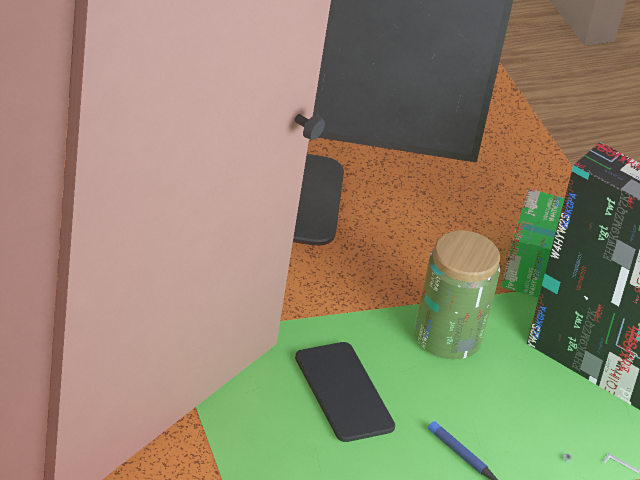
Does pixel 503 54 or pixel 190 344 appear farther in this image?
pixel 503 54

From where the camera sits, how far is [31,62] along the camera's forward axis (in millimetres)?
1954

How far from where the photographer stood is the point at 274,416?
8.263ft

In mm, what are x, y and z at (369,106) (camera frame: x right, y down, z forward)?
(60, -163, 2701)

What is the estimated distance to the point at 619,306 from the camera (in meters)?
2.541

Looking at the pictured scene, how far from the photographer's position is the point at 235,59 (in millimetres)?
2180

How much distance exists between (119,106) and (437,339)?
27.04 inches

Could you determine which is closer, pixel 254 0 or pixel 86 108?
pixel 86 108

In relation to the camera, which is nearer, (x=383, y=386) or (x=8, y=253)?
(x=8, y=253)

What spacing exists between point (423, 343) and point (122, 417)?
42.2 centimetres

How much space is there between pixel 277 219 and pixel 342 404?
24.3cm

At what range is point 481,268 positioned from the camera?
2.542 m

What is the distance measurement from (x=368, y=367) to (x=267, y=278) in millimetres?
189

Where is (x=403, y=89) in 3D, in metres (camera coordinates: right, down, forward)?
(0.101, -0.182, 2.680)

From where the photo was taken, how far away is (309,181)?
9.277 ft

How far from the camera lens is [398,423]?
8.318ft

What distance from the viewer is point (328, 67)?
266.8 cm
